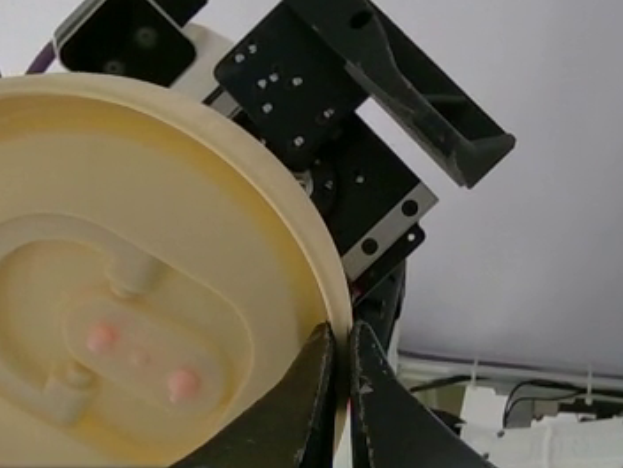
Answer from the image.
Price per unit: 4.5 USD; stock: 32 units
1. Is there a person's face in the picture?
No, there is no face in the picture.
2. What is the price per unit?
4.5 USD
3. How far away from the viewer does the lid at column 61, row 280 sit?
Approximately 0.160 meters.
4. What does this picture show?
It shows dark gripper fingers holding the rim of a round, cream-coloured object in front of some black machinery.
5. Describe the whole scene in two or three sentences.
A round, cream-coloured object that looks like a plastic lid fills the left side, with its rim held between two dark gripper fingers at the bottom. Behind it is another black mechanical assembly with plates and screws, possibly part of a second robot arm. The background is a plain pale surface, with some cables and white items at the lower right.
